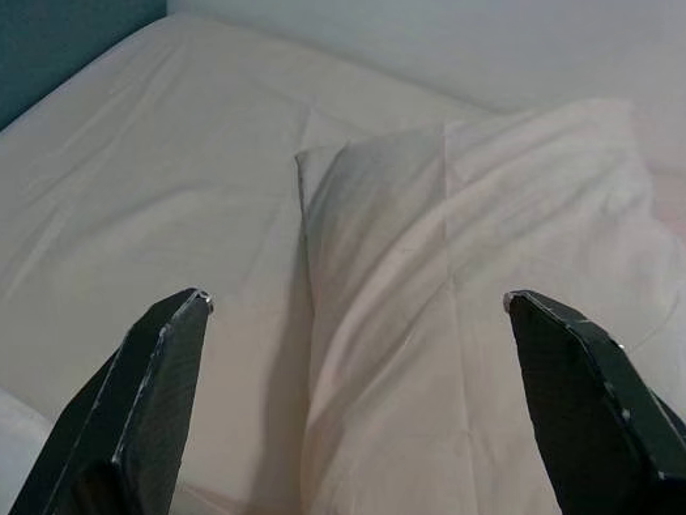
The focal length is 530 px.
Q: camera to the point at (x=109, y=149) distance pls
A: I'd say 28.4 in.
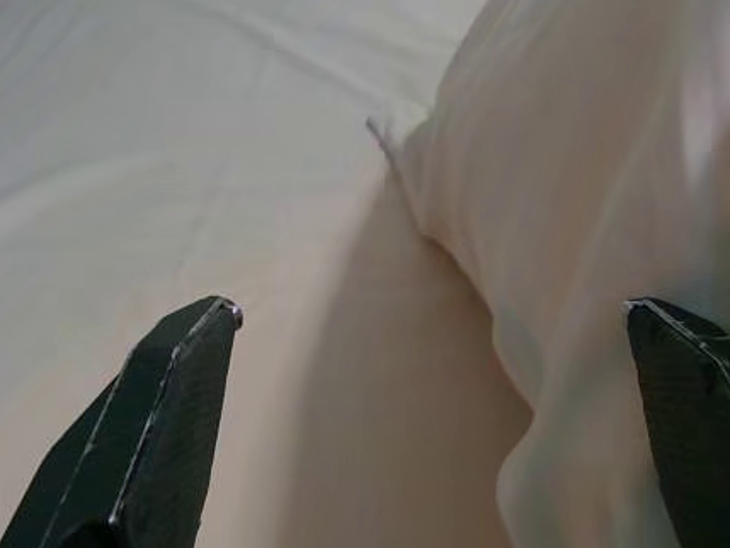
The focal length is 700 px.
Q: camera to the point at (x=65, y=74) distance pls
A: I'd say 26.1 in.
